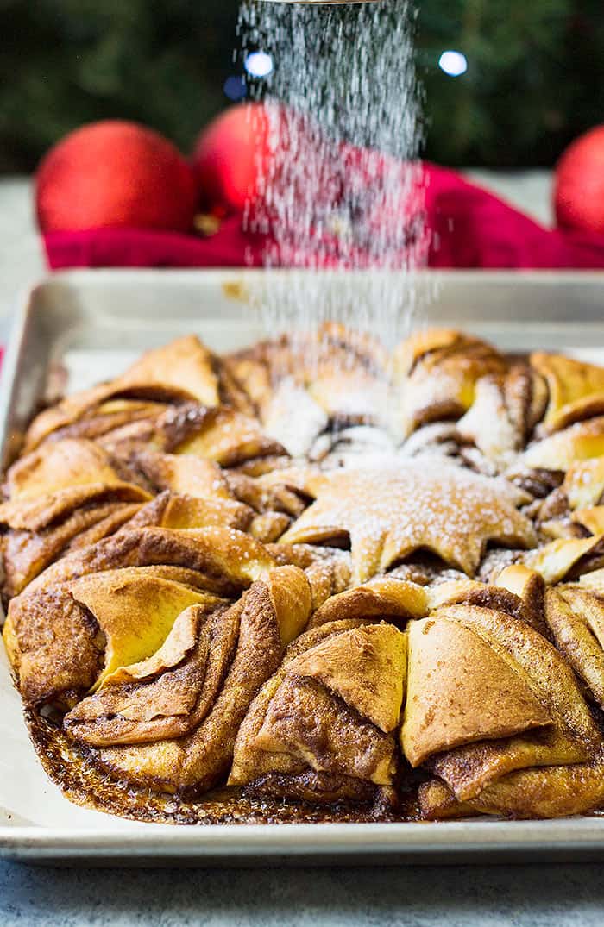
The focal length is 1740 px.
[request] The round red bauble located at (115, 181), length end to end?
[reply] 8 centimetres
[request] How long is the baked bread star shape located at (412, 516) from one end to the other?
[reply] 9 centimetres
